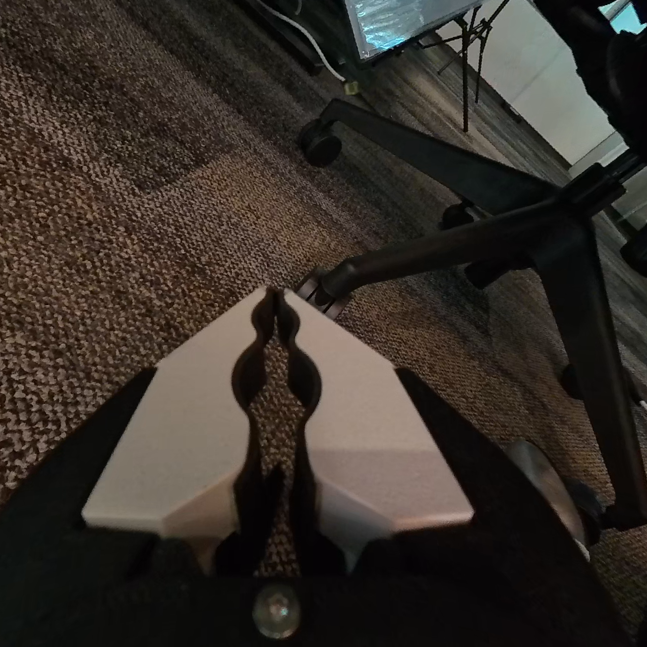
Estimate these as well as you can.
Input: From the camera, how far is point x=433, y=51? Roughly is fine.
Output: Looks like 3442 millimetres.
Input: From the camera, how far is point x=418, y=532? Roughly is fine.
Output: Looks like 64 millimetres.
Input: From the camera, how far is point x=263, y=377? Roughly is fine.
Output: Looks like 109 millimetres.
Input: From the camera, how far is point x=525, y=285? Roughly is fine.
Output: Looks like 1059 millimetres.
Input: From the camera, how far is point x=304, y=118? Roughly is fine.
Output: Looks like 796 millimetres.
